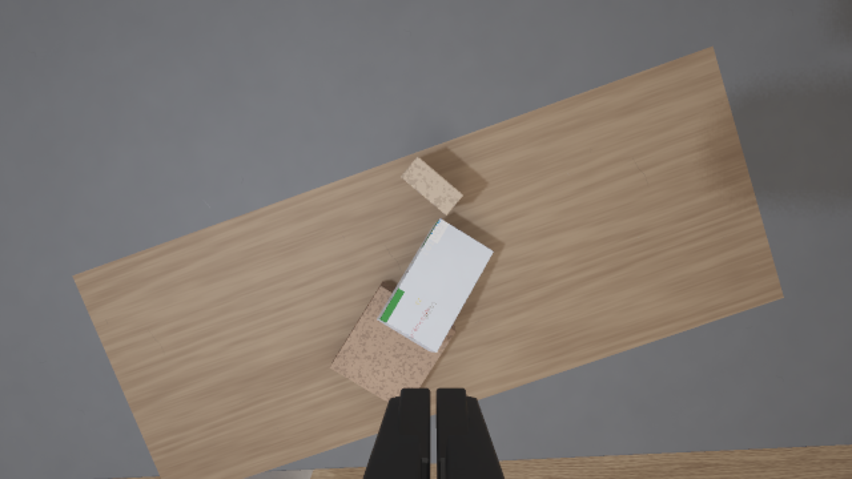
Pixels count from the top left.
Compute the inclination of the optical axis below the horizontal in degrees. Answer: 83
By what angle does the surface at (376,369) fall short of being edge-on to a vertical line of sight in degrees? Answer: 90
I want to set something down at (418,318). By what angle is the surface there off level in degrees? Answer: 19
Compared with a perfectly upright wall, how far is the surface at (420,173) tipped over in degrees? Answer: 90
